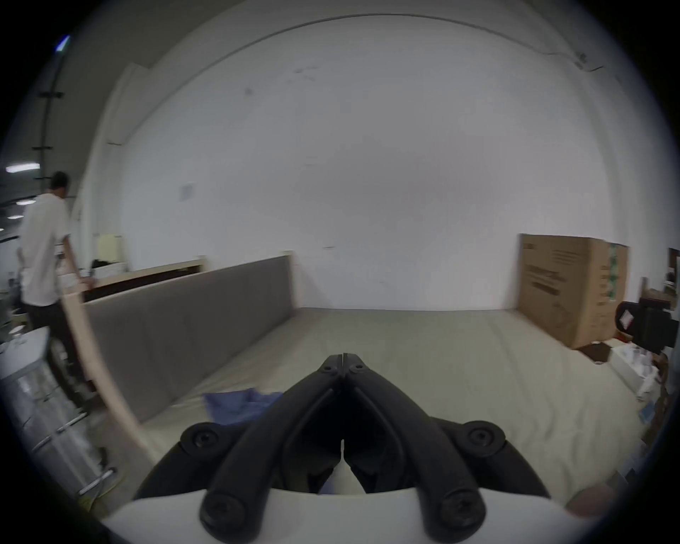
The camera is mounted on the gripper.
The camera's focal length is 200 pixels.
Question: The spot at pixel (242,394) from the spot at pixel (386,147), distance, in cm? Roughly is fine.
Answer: ~139 centimeters

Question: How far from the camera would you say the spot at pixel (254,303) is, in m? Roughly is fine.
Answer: Estimated at 0.88 meters.

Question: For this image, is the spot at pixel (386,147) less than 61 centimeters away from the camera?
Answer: No

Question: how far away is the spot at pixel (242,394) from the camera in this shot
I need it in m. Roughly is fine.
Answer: It's about 0.50 meters away.

